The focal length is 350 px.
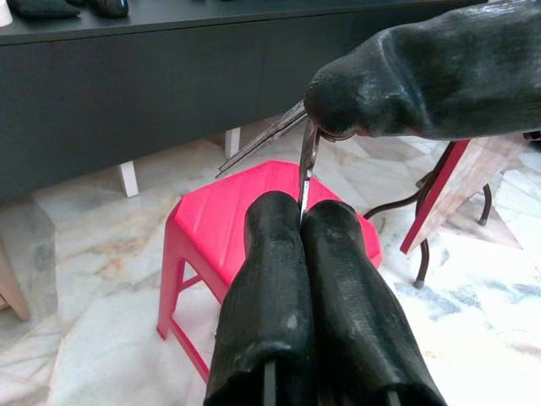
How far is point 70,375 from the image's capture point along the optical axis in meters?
0.743

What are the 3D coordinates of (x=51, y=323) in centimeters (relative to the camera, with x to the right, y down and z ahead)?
(-53.0, 29.7, 81.5)

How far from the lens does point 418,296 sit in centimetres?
101.7

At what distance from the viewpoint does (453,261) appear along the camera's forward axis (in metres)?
1.135

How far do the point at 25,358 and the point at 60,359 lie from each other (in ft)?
0.239

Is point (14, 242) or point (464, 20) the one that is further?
point (14, 242)

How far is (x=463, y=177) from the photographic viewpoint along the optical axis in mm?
746

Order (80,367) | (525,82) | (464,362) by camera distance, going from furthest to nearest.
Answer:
(464,362) → (80,367) → (525,82)

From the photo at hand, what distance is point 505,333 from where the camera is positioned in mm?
966

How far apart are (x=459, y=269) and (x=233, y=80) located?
0.933m

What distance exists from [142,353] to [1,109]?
1.945 ft

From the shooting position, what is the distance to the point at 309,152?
0.103 m

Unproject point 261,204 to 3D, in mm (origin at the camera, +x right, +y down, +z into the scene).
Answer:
(-3, 1, 99)

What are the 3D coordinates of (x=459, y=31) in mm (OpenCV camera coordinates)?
(42, -38, 76)

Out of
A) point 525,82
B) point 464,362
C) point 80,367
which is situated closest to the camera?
point 525,82

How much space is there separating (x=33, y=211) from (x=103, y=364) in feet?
1.832

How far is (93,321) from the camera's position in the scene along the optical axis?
0.830 meters

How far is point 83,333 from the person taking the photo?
2.652 feet

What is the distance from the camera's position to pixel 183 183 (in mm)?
1227

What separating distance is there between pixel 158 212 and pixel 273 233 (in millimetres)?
1098

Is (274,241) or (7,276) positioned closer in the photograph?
(274,241)

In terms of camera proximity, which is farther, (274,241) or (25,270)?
(25,270)

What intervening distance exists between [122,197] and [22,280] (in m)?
0.367
